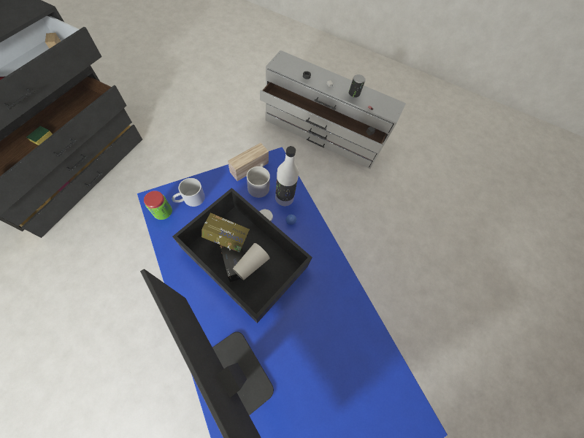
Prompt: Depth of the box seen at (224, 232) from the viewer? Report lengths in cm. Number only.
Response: 87.5

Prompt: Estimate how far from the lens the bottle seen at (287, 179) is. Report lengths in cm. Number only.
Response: 95.5

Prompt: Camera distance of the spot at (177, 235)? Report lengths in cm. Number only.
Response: 90.7

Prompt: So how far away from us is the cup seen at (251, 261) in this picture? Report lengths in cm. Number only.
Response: 87.3

